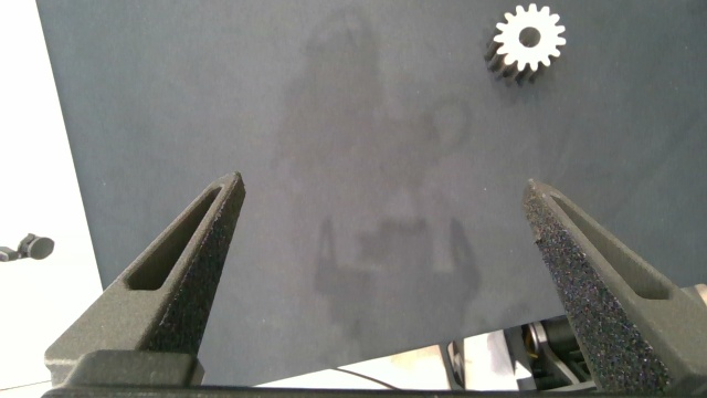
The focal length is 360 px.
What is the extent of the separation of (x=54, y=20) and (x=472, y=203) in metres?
0.424

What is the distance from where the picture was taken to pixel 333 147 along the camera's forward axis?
31.0 centimetres

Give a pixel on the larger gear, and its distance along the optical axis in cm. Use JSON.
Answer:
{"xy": [528, 41], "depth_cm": 27.7}

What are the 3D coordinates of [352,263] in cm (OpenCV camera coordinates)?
(0.0, 5.5, 30.6)

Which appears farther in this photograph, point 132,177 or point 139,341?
point 132,177

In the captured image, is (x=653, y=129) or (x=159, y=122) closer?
(x=653, y=129)

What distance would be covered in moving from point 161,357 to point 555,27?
1.030ft

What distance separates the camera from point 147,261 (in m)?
0.082

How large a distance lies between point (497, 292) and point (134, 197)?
1.082ft

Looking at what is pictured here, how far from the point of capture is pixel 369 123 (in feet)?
1.008

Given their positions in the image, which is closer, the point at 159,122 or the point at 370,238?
the point at 370,238

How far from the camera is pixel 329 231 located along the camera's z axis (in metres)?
0.309

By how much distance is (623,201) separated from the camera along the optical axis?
284mm

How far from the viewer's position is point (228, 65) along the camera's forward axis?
322 mm

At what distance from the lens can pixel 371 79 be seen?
30.8 cm

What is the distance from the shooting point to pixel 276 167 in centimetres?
31.5

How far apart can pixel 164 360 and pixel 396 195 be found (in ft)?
0.831

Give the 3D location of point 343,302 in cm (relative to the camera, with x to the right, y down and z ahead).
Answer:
(-0.9, 8.8, 30.6)
